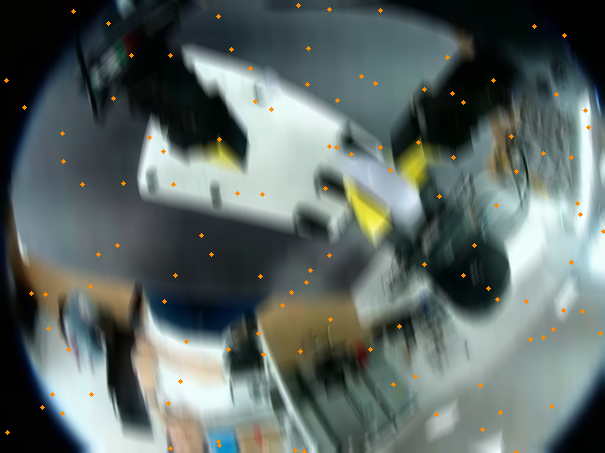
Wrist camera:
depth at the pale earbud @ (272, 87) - 141 mm.
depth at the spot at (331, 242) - 354 mm.
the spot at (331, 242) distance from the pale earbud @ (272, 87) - 267 mm.
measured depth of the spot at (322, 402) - 2765 mm.
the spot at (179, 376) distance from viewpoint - 528 mm.
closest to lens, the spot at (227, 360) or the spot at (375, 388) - The spot at (227, 360).
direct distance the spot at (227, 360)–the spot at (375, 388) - 4142 mm.
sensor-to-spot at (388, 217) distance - 134 mm.
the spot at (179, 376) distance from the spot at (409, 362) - 4877 mm.
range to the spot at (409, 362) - 3610 mm.
